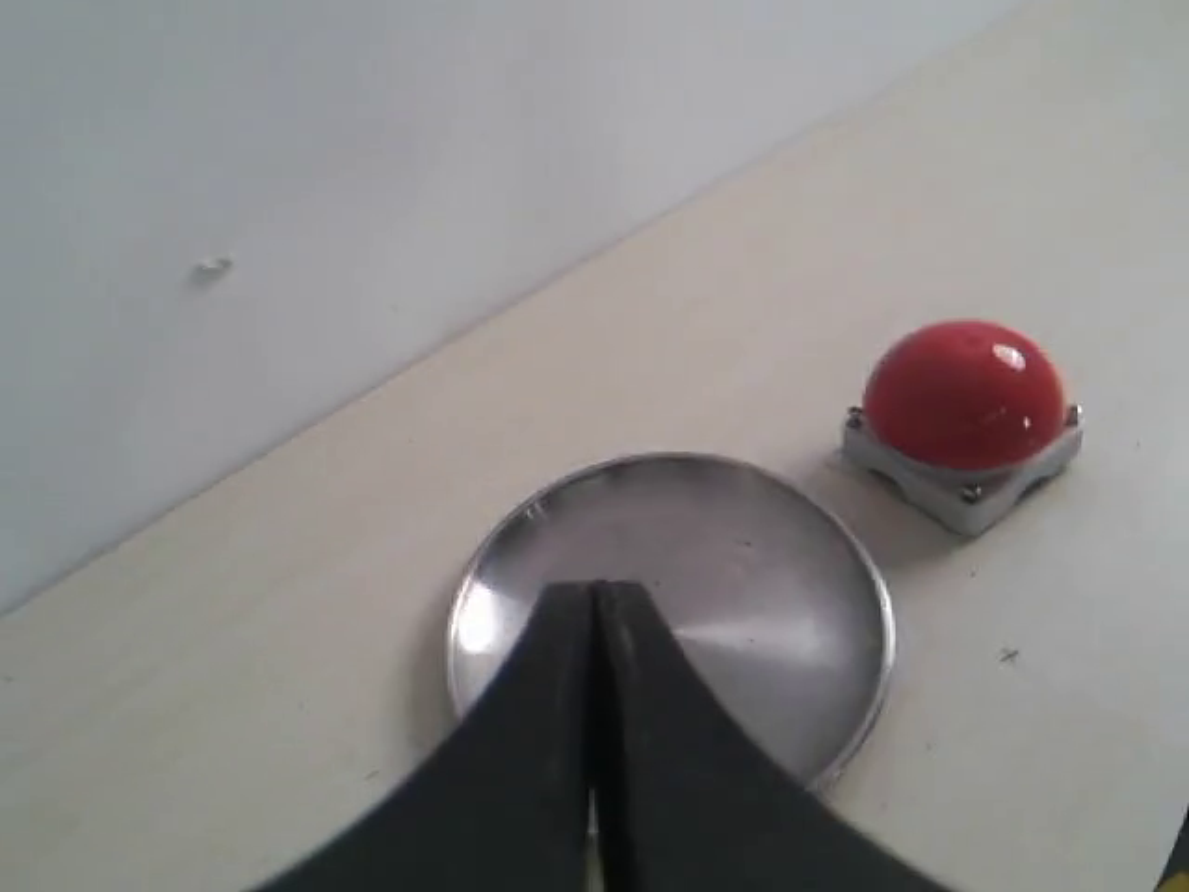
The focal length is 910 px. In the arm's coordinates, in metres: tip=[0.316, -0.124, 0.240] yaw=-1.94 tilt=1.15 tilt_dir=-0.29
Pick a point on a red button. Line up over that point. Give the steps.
Red button: pixel (963, 393)
Spot straight below the gripper: below the image
Gap right in the image ~ 0.134 m
Gap up in the image ~ 0.236 m
Image right, in the arm's axes = (cos(yaw), sin(yaw)) = (cos(-1.94), sin(-1.94)) = (-0.361, -0.933)
Image up, in the arm's axes = (-sin(yaw), cos(yaw)) = (0.933, -0.361)
Move = gap right * image right + gap up * image up = 0.134 * (-0.361, -0.933) + 0.236 * (0.933, -0.361) = (0.172, -0.210) m
Target = tip + move = (0.316, -0.124) + (0.172, -0.210) = (0.488, -0.334) m
Distance to move = sqrt(0.172**2 + (-0.210)**2) = 0.271 m
Lined up before the move (within 0.02 m)? 0.271 >= 0.02, so no
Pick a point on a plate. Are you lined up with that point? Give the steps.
Plate: pixel (745, 558)
Spot straight below the gripper: below the image
Gap right in the image ~ 0.029 m
Gap up in the image ~ 0.200 m
Image right, in the arm's axes = (cos(yaw), sin(yaw)) = (cos(-1.94), sin(-1.94)) = (-0.361, -0.933)
Image up, in the arm's axes = (-sin(yaw), cos(yaw)) = (0.933, -0.361)
Move = gap right * image right + gap up * image up = 0.029 * (-0.361, -0.933) + 0.200 * (0.933, -0.361) = (0.176, -0.099) m
Target = tip + move = (0.316, -0.124) + (0.176, -0.099) = (0.492, -0.223) m
Distance to move = sqrt(0.176**2 + (-0.099)**2) = 0.202 m
Lined up (within 0.02 m)? 0.202 >= 0.02, so no
